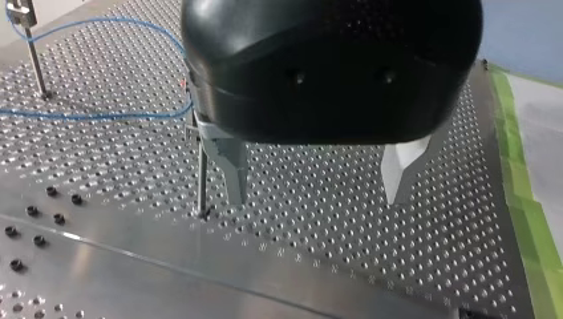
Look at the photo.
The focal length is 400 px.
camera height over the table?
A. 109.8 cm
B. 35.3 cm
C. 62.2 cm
B
